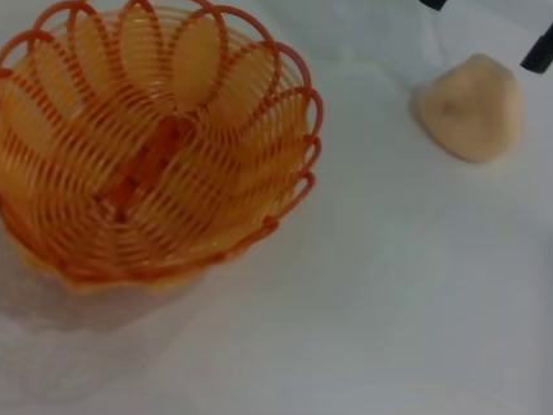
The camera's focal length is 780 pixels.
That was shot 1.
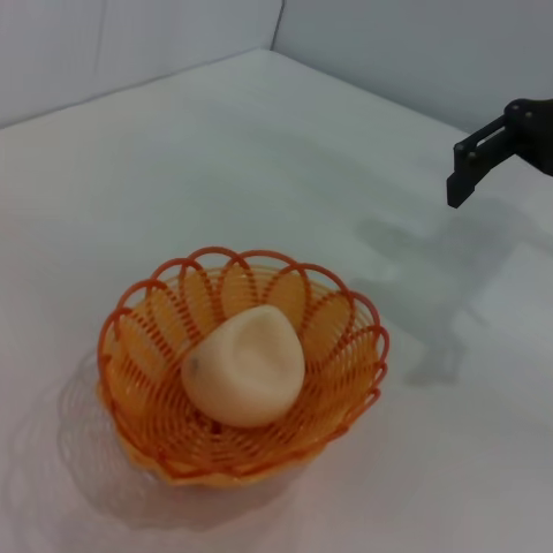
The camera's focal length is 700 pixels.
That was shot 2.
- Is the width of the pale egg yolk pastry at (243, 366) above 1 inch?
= Yes
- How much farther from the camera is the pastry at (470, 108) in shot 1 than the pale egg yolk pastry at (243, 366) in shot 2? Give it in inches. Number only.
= 3.9
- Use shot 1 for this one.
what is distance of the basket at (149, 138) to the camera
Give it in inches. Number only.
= 14.0
